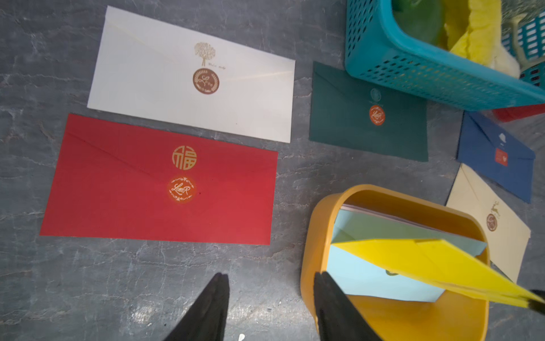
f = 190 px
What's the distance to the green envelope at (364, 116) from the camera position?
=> The green envelope at (364, 116) is at a depth of 28.7 cm.
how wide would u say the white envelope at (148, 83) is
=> Width-wise, the white envelope at (148, 83) comes in at 10.8 cm.
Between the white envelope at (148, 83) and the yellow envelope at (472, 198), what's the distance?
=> From the white envelope at (148, 83) to the yellow envelope at (472, 198) it is 53.2 cm.
